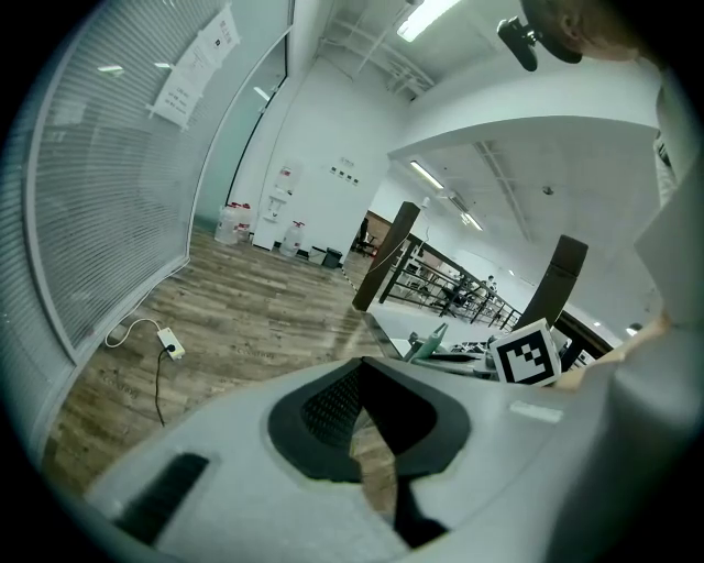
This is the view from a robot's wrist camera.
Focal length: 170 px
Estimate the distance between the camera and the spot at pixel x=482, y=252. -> 4.85 m
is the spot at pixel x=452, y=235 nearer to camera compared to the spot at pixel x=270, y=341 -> nope
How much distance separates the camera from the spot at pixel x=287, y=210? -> 2.29 m
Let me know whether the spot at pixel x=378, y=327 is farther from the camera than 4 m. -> nope
